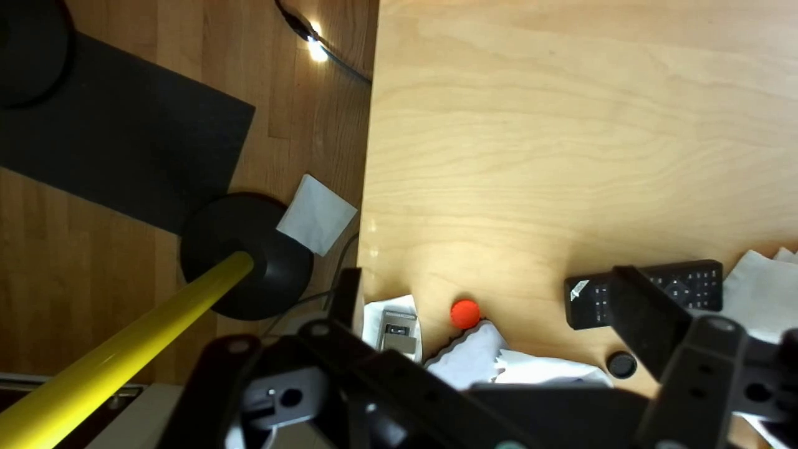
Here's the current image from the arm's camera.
[INFO] the red disc est. width (inches): 1.3
[INFO] range to the black cap (inches): 19.8
[INFO] the black remote distance from viewpoint (inches): 18.4
